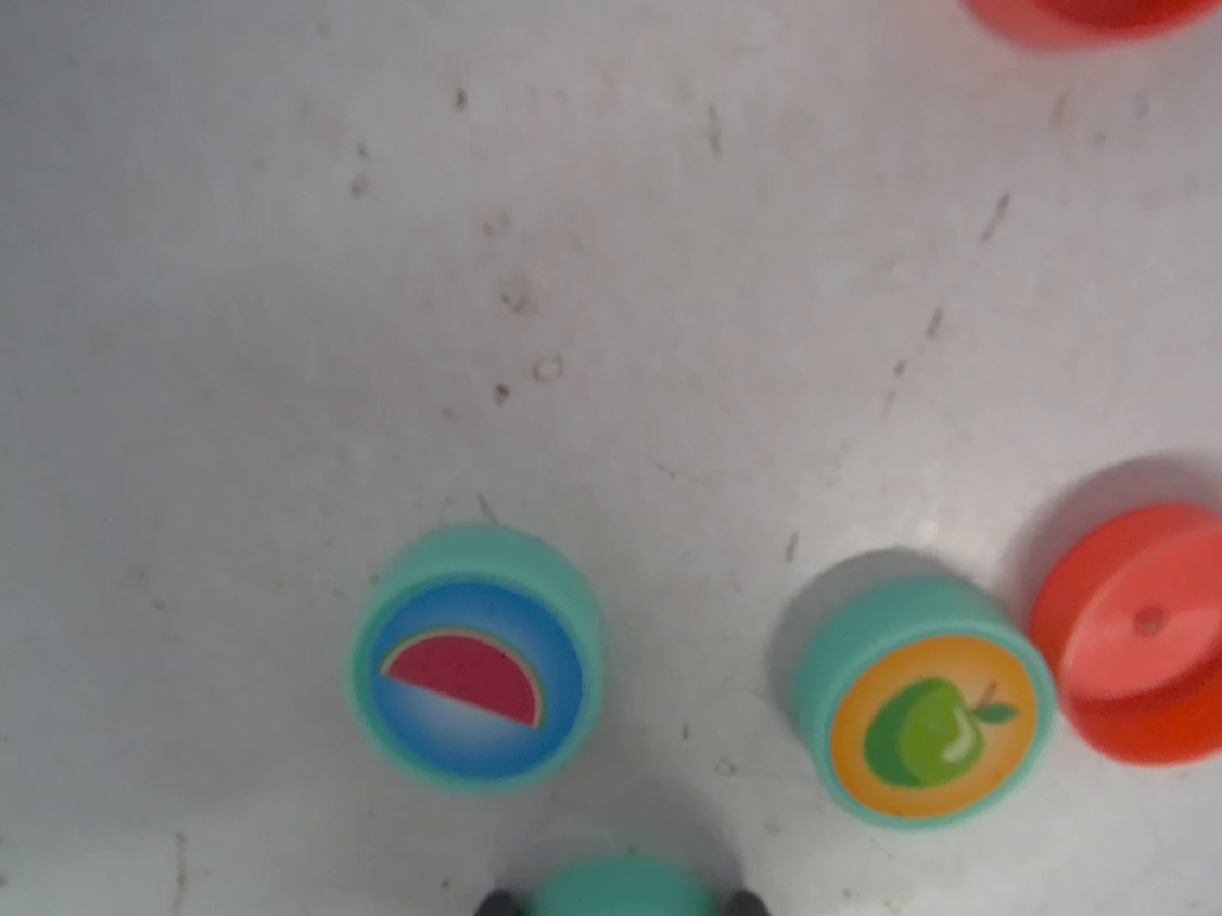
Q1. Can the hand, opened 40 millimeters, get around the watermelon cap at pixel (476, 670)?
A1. yes

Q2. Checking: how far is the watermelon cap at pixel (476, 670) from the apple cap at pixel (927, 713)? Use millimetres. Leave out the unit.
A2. 47

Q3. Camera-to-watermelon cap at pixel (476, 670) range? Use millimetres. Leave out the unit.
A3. 73

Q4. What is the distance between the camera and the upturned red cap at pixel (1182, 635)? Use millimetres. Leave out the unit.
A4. 80

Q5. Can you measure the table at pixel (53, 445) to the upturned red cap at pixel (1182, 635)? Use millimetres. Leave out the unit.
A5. 119

